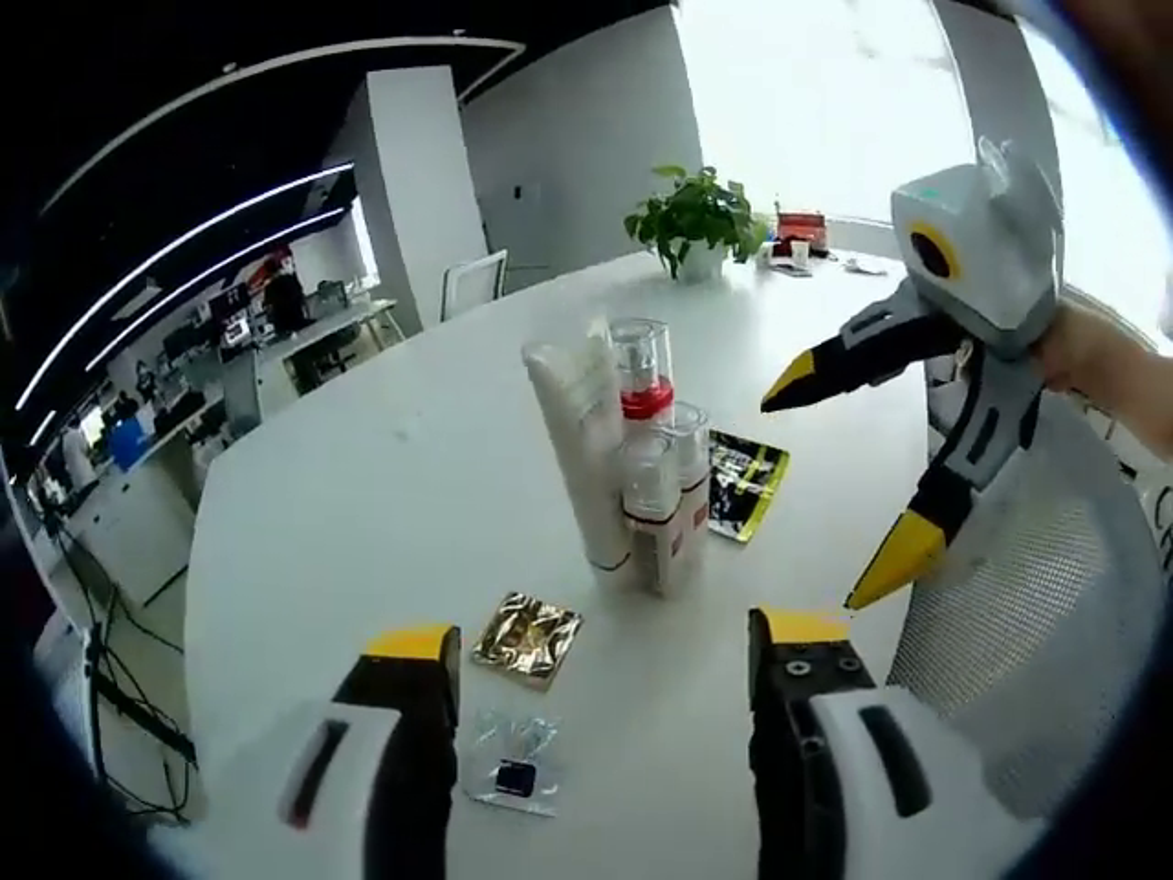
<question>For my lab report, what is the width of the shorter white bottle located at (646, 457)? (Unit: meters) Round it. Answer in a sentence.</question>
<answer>To grasp the shorter white bottle located at (646, 457), the gripper must open about 0.03 m.</answer>
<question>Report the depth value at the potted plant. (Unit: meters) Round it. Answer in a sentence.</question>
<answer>The camera sees the potted plant at a depth of 0.84 m.</answer>
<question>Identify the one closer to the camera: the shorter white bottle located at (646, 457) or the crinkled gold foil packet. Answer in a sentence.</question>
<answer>Between the shorter white bottle located at (646, 457) and the crinkled gold foil packet, the one closer to the camera is the shorter white bottle.</answer>
